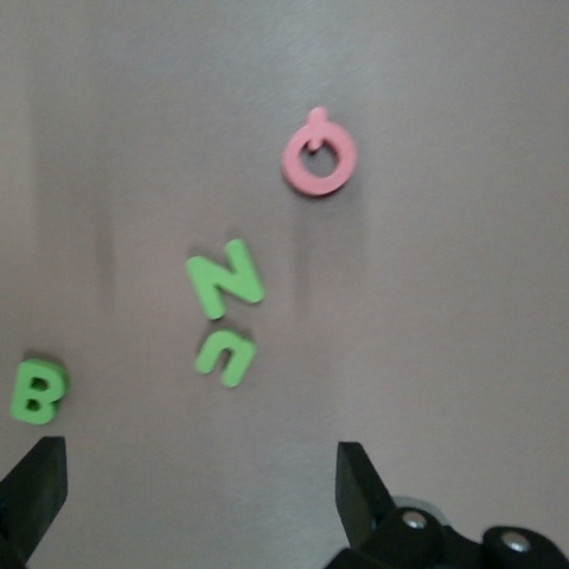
How far does the smaller green letter at [42, 379] lie from the point of view of this shot? (in cm) No need to be exact. Leave out the unit. Answer: 24
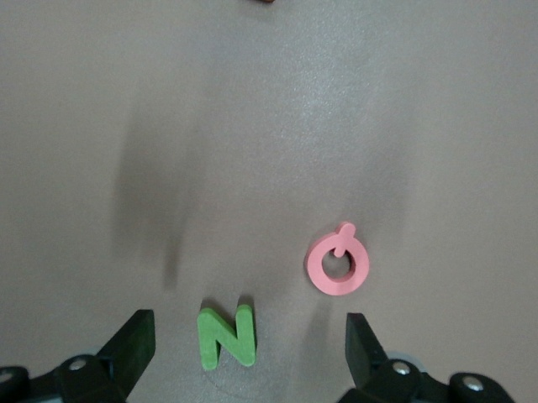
How far does the smaller green letter at [215, 333] lie from the point of view of this shot? (in cm) No need to be exact. Leave out the unit. Answer: 17
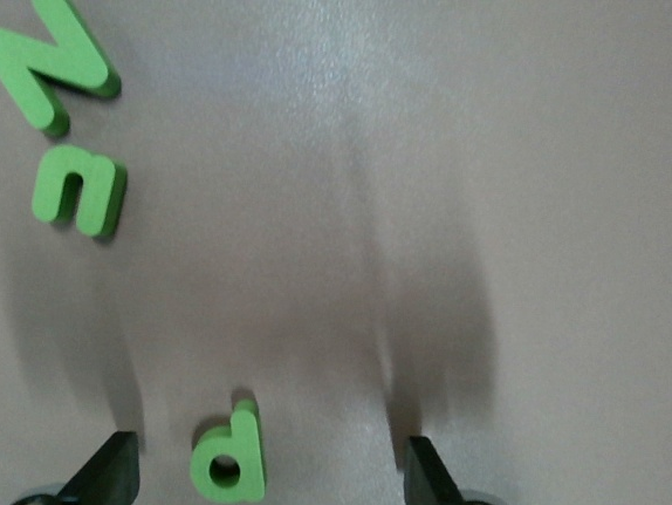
How far does the small green letter at [220, 483] lie from the point of view of this shot? (in cm) No need to be exact. Leave out the unit. Answer: 15
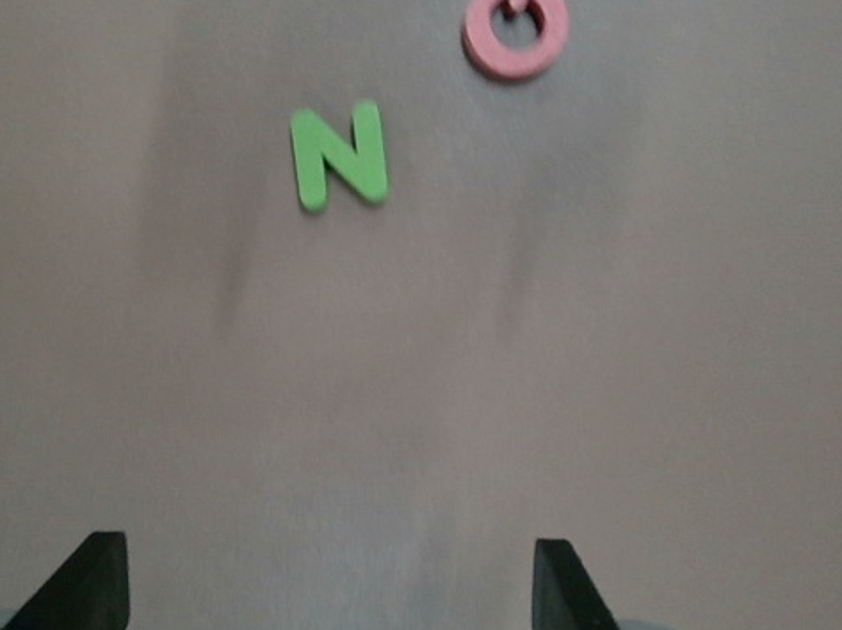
How far does the small green letter at [360, 164] lie from the point of view of this shot? (in cm) No need to be exact. Leave out the unit. Answer: 23
